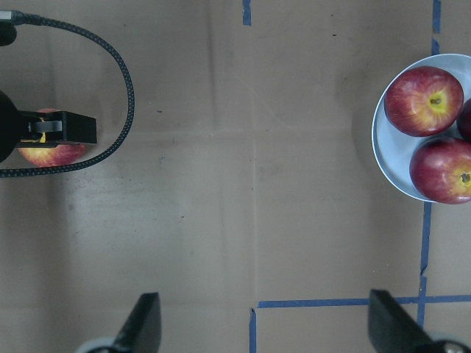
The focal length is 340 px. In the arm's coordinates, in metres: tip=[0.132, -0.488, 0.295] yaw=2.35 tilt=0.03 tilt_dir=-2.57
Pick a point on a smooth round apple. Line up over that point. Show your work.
Smooth round apple: pixel (424, 98)
Spot straight below the gripper: (246, 203)
Gap right in the picture ~ 0.190 m
Gap up in the picture ~ 0.121 m
Picture right, in the arm's axes = (cos(yaw), sin(yaw)) = (cos(2.35), sin(2.35)) = (-0.703, 0.711)
Picture up, in the arm's axes = (-sin(yaw), cos(yaw)) = (-0.711, -0.703)
Move = gap right * picture right + gap up * picture up = 0.190 * (-0.703, 0.711) + 0.121 * (-0.711, -0.703) = (-0.220, 0.050) m
New position = tip + move = (0.132, -0.488) + (-0.220, 0.050) = (-0.088, -0.438) m
Distance to move = sqrt((-0.220)**2 + 0.050**2) = 0.226 m
Lined up already (within 0.02 m)? 0.226 >= 0.02, so no
